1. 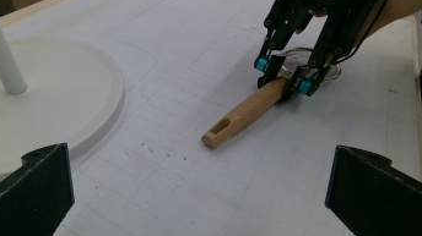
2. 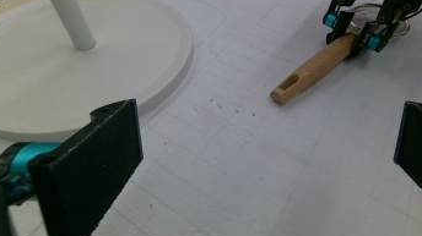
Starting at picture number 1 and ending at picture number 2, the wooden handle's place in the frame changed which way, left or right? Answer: Right.
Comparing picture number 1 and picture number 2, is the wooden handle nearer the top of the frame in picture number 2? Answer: Yes.
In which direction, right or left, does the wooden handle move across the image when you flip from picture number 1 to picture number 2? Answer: Right.
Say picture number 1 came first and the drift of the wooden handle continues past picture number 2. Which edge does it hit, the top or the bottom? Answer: The top.
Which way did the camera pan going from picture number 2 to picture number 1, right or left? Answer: Right.
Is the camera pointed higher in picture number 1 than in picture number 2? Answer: Yes.
